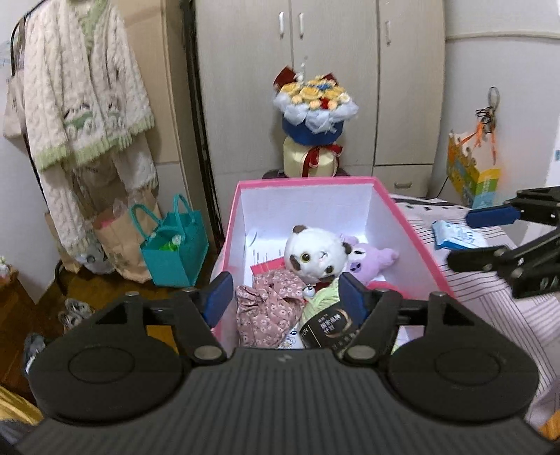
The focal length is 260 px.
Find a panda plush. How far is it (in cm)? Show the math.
Location: (315, 254)
Opposite edges: (286, 243), (343, 269)
Span in pixels = sqrt((343 - 286)^2 + (269 - 243)^2) = 63 px
Actual span: about 7.5 cm
Distance = focal length * actual span / span in pixels = 260 * 7.5 / 63 = 31.0 cm
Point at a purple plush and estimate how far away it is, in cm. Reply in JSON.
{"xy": [366, 261], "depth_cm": 32.1}
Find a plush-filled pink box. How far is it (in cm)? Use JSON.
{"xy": [349, 206], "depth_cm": 39.6}
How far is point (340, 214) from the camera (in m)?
0.403
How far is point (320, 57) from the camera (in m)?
0.861
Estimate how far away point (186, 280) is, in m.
0.951
